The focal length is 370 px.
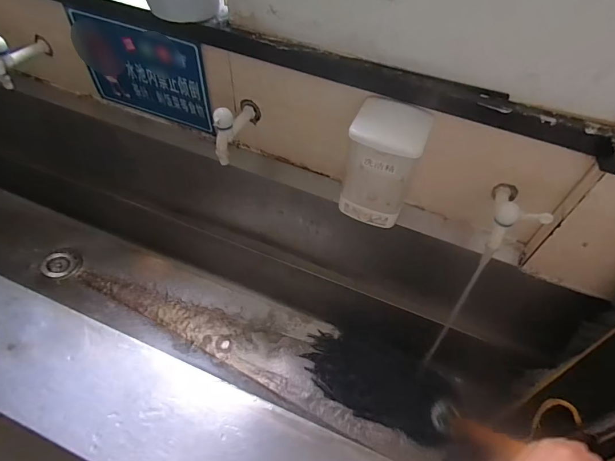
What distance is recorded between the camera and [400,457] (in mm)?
839

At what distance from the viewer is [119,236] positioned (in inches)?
45.40

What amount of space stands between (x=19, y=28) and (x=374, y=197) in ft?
2.800

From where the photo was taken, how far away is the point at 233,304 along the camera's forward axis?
3.526ft

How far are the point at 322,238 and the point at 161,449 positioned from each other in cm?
50.9

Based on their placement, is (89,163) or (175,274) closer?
(89,163)

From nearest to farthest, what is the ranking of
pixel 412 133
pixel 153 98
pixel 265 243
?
pixel 412 133 < pixel 153 98 < pixel 265 243

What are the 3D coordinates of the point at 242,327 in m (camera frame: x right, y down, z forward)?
(-0.178, 0.270, 1.034)

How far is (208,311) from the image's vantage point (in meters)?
1.062

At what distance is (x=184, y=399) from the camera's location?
2.279 feet

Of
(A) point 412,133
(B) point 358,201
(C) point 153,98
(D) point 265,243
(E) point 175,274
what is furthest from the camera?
(E) point 175,274

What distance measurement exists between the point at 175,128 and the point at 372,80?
0.473 metres

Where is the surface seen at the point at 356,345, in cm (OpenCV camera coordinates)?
(12.6, 29.2, 93.6)

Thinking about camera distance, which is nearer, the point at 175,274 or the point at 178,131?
the point at 178,131

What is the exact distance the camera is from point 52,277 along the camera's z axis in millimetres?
1116

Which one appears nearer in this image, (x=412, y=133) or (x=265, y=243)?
(x=412, y=133)

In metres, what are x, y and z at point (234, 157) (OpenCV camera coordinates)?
(-0.154, -0.157, 0.797)

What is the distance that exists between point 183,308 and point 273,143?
1.893 feet

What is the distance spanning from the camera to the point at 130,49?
0.730 m

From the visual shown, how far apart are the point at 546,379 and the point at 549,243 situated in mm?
262

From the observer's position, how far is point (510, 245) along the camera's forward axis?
26.75 inches

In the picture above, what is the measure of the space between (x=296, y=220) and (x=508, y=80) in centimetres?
49.6

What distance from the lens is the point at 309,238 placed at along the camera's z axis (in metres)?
0.872
